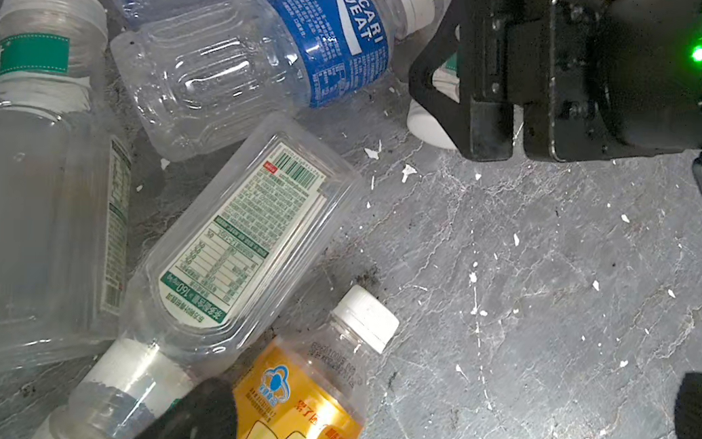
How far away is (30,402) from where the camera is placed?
0.26m

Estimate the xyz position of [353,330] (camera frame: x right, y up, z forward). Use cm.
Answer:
(0.4, -4.7, 22.7)

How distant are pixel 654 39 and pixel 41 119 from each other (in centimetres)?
24.6

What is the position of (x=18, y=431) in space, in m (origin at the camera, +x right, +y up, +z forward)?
(-0.141, -0.084, 0.259)

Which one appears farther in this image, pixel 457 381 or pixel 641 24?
pixel 457 381

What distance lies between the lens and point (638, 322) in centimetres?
27.8

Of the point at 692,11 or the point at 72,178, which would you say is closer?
the point at 692,11

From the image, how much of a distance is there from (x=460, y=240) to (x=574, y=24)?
16.0cm

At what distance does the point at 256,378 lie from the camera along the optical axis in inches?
8.69

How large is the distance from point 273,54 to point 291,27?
1.5 cm

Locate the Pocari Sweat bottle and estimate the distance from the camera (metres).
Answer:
(301, 45), 0.226 metres

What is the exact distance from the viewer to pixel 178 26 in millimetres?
229

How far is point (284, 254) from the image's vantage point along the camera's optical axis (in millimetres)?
216

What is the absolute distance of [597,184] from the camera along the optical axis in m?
0.29

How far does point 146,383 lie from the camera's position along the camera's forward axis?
0.22 metres

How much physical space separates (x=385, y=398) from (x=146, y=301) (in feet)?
0.42

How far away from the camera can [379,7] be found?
23.8 centimetres

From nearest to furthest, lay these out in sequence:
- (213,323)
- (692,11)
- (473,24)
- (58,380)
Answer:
(692,11) < (473,24) < (213,323) < (58,380)
